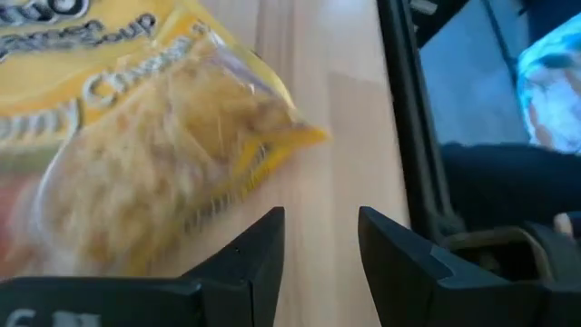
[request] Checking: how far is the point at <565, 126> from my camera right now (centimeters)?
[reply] 161.8
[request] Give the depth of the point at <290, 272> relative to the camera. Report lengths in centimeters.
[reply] 13.5
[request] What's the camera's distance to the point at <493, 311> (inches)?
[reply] 1.7
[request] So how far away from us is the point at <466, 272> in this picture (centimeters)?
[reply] 6.1
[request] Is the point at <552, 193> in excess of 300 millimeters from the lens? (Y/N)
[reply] Y
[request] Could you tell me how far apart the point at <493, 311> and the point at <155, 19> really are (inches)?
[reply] 5.2
